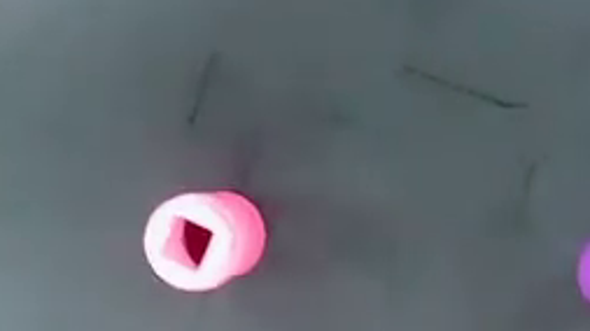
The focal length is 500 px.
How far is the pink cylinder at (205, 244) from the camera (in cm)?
18.4
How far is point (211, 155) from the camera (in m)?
0.227
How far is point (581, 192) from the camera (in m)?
0.195
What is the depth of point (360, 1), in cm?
21.2
